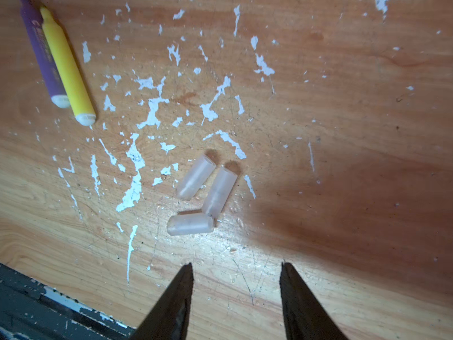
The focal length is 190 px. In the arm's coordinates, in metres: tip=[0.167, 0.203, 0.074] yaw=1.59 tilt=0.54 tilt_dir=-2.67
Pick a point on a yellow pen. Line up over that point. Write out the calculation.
Yellow pen: at (65, 64)
Spot straight below the gripper: (254, 233)
Offset right in the image ~ -0.176 m
Offset up in the image ~ 0.141 m
Image right, in the arm's axes = (cos(yaw), sin(yaw)) = (cos(1.59), sin(1.59)) = (-0.019, 1.000)
Image up, in the arm's axes = (-sin(yaw), cos(yaw)) = (-1.000, -0.019)
Move = offset right * image right + offset up * image up = -0.176 * (-0.019, 1.000) + 0.141 * (-1.000, -0.019) = (-0.138, -0.179) m
Target = tip + move = (0.167, 0.203) + (-0.138, -0.179) = (0.029, 0.024) m
Distance to move = sqrt((-0.138)**2 + (-0.179)**2) = 0.226 m
Lined up before the move (within 0.02 m)? 0.226 >= 0.02, so no
